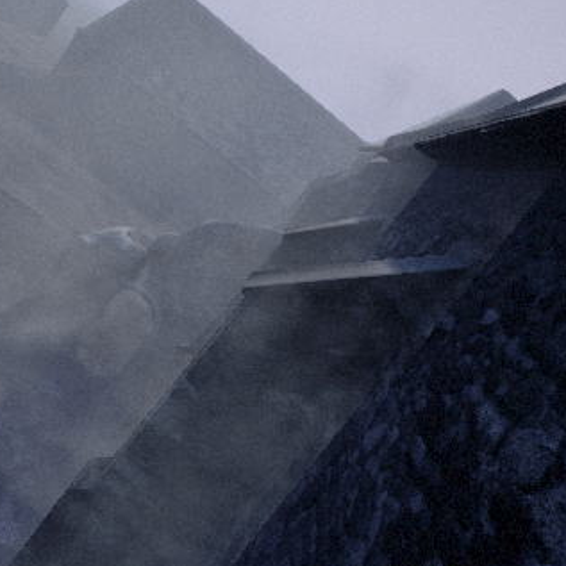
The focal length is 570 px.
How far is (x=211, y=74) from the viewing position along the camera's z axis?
37407 mm

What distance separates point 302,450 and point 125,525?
1.89m

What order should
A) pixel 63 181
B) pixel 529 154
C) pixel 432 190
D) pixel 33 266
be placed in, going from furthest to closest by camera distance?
pixel 63 181
pixel 33 266
pixel 432 190
pixel 529 154

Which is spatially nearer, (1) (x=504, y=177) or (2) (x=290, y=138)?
(1) (x=504, y=177)

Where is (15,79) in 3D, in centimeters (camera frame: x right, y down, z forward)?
(-1314, -988, 2744)

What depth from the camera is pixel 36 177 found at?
18.2 m

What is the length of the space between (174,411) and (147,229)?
18.2 m

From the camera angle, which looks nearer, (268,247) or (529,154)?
(529,154)

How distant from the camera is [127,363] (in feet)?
40.8

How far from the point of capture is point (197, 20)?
3887cm

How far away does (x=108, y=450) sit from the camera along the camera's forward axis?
9471 mm

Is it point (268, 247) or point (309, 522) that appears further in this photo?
point (268, 247)

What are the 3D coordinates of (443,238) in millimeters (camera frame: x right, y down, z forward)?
(1432, -390, 5405)

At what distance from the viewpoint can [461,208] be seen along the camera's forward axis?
5628 mm

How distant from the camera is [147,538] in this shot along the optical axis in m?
5.00

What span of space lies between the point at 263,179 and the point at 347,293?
3192 centimetres

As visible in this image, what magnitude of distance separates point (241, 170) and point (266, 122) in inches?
180

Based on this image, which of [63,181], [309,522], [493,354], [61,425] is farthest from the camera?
[63,181]

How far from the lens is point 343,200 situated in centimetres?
2080

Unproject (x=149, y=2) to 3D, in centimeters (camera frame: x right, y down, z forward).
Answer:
(-885, -1805, 3762)

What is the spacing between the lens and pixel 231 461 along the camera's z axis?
477 centimetres

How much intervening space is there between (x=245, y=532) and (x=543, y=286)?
8.94 feet

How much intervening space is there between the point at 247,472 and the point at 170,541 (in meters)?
1.05
